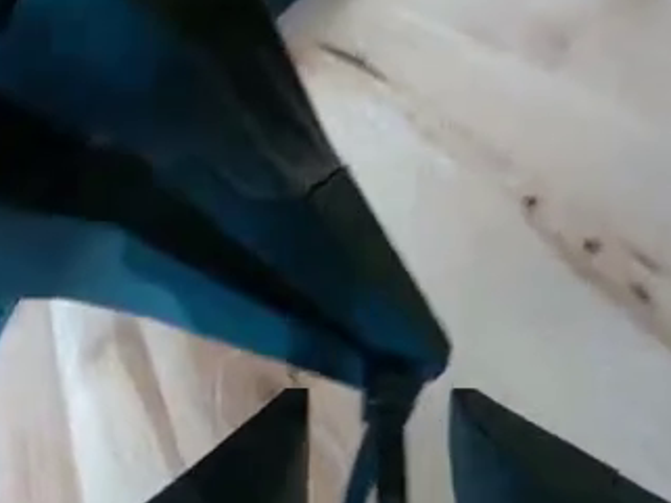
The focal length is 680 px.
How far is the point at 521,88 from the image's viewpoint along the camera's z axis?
0.24 m

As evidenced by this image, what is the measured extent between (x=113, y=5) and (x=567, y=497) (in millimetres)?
81

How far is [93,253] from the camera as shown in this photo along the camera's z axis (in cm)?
10.8

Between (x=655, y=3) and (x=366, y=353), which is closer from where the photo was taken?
(x=366, y=353)

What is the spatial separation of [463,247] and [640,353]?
6.6cm

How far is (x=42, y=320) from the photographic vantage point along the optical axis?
328 millimetres

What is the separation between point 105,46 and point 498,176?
15.2 centimetres

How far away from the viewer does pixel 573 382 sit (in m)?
0.16

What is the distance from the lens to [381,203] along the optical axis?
0.799ft

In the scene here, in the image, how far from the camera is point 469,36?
276mm

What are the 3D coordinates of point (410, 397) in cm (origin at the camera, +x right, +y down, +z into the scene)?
(1.2, 2.4, 11.0)

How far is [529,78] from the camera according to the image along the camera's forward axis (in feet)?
0.79

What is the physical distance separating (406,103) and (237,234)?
0.18m

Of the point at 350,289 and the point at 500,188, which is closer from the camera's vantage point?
the point at 350,289

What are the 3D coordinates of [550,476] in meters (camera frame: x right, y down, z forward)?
(0.023, 0.025, 0.072)

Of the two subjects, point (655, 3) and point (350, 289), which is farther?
point (655, 3)

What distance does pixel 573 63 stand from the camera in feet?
0.76

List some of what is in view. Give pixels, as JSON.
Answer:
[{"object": "thin strip", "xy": [387, 495]}]
